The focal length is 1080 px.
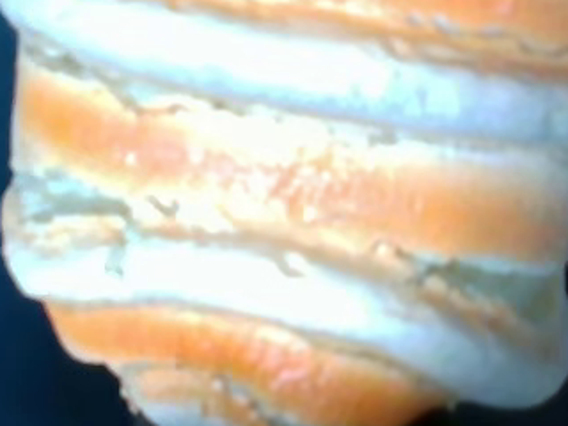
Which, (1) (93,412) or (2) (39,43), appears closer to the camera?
(2) (39,43)

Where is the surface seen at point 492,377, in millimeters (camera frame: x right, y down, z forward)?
(17, 13, 91)

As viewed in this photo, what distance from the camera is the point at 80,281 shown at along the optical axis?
91 mm

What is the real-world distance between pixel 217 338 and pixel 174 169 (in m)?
0.01

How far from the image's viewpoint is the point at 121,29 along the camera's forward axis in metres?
0.09

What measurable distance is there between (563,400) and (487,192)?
0.259 ft

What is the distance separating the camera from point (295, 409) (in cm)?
8.8

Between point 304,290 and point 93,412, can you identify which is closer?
point 304,290

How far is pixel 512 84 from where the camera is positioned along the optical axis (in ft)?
0.28

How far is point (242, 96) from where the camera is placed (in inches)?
3.38

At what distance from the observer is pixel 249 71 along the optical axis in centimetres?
8.5

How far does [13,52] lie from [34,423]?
55 mm

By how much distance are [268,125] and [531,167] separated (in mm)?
21

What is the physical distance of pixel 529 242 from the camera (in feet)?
0.30

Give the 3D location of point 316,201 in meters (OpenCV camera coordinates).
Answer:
(0.003, -0.001, 0.087)

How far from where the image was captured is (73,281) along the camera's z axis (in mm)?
91

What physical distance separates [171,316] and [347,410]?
0.053 feet

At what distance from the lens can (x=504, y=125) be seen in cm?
8.5

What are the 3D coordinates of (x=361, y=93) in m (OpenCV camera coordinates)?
(0.006, -0.009, 0.084)

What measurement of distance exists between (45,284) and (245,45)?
0.091ft
